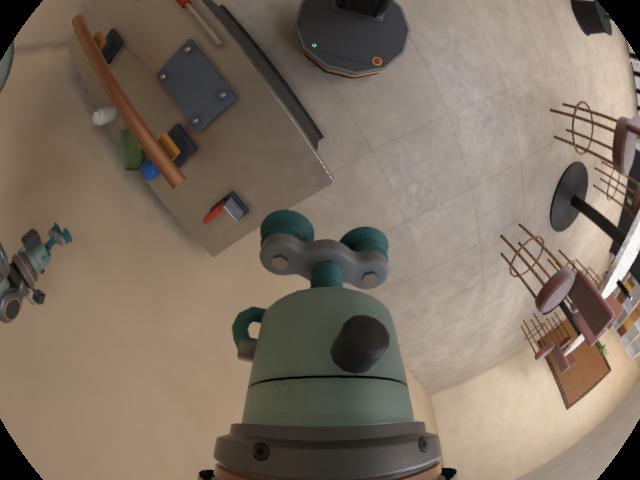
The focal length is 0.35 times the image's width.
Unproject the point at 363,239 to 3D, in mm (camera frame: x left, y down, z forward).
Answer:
(-25, 0, 123)

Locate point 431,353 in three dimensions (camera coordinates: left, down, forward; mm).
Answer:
(-1753, 1784, 2849)

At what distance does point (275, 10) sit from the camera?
2.518 ft

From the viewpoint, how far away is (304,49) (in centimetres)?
76.2

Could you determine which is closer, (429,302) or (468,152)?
(468,152)

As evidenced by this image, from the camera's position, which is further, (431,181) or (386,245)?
(431,181)

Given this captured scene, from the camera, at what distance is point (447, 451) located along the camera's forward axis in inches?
116.49

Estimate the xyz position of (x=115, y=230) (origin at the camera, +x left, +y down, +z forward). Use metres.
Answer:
(0.621, -0.029, 0.466)

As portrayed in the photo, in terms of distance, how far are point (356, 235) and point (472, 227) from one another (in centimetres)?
194.1

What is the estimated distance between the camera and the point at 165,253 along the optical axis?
0.62 m

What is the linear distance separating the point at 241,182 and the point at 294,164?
0.520 ft

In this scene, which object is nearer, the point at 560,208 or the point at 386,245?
the point at 386,245

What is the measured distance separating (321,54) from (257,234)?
1.01m

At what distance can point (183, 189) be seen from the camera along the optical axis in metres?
0.58

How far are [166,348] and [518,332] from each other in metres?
5.25

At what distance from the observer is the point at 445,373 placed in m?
3.53

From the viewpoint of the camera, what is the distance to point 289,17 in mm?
803

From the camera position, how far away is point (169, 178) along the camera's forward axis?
0.43 metres

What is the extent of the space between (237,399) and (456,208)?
5.934 ft

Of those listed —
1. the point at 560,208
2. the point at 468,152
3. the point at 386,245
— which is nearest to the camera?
the point at 386,245

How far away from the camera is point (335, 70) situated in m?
0.85

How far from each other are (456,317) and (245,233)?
2.75 meters

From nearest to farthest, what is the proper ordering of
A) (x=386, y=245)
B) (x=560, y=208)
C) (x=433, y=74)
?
(x=386, y=245), (x=433, y=74), (x=560, y=208)
